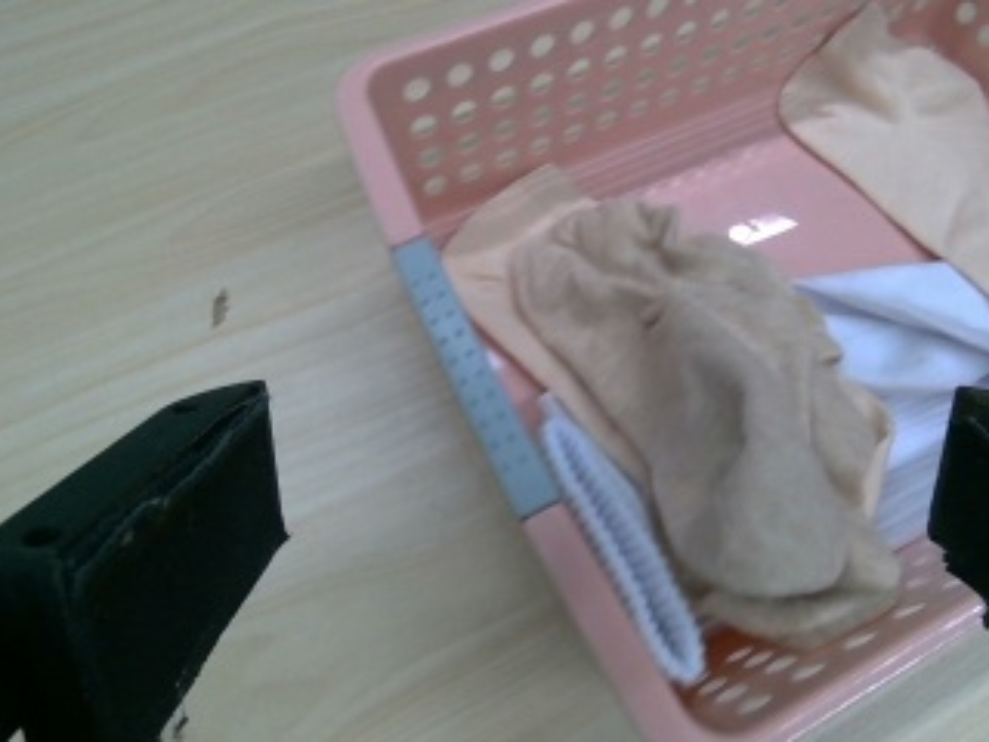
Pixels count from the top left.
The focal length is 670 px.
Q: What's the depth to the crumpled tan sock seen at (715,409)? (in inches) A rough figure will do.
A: 8 inches
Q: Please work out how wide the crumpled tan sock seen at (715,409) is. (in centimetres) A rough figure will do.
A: 8 centimetres
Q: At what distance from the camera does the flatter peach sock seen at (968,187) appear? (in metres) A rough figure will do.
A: 0.29 metres
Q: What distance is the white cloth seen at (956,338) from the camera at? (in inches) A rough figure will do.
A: 9 inches
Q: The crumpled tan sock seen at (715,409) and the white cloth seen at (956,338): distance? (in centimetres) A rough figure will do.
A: 10 centimetres
